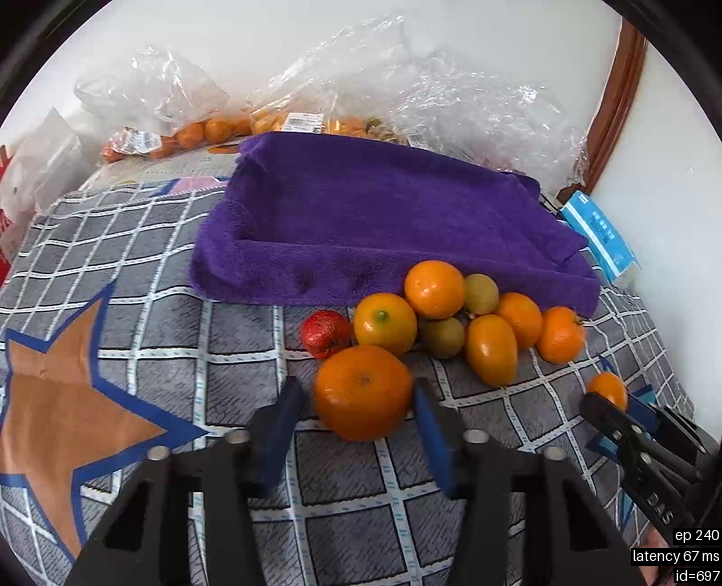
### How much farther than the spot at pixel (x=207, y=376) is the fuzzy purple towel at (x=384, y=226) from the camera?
Just about 9.9 cm.

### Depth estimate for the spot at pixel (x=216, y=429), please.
10.2 cm.

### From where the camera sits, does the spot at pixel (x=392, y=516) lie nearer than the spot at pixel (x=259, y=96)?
yes

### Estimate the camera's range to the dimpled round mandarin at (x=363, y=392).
10.0 cm or so.

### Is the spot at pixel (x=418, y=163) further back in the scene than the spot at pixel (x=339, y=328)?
yes

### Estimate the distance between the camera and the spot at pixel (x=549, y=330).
Looks like 15.6 cm.

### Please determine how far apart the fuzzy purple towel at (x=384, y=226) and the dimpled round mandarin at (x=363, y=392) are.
Looks like 15.3 cm.

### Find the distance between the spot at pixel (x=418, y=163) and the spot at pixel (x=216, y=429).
Somewhere around 32.0 cm.

